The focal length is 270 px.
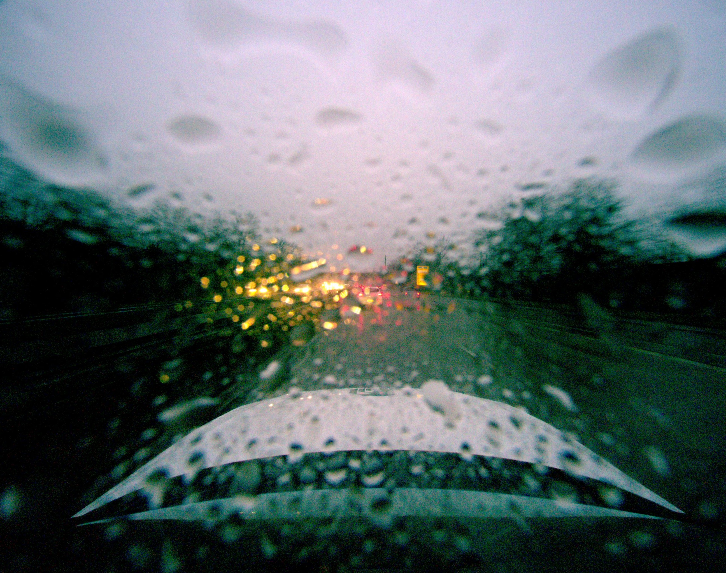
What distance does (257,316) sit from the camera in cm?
780

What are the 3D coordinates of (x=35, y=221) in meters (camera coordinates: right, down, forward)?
(-19.89, -3.74, 16.26)

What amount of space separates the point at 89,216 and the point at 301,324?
20.2 m

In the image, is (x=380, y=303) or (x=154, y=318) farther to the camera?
(x=380, y=303)

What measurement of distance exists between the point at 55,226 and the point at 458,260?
5690 cm

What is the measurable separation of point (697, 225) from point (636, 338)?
14549 millimetres

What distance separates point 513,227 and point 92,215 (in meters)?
35.9

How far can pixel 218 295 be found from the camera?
3683cm

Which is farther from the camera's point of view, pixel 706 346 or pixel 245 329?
pixel 706 346

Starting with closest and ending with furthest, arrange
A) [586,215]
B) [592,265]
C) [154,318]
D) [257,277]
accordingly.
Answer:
[154,318] < [592,265] < [586,215] < [257,277]

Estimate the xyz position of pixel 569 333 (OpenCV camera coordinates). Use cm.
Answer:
(637, 150, 860)

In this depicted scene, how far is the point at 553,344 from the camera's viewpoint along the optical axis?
22.8ft

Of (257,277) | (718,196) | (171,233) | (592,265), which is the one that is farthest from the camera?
(257,277)

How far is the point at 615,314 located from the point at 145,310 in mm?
18409

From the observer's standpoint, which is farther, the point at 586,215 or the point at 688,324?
the point at 586,215

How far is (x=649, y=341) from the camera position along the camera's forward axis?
719 centimetres

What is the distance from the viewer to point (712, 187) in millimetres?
15183

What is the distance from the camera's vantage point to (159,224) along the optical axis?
28454 mm

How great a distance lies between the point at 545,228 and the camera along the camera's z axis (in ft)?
94.0

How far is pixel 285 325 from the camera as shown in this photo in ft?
31.7

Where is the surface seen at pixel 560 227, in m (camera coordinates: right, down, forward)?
(16.99, -5.00, 23.96)

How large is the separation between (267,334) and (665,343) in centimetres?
1073

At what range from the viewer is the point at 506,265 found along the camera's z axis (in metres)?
31.9
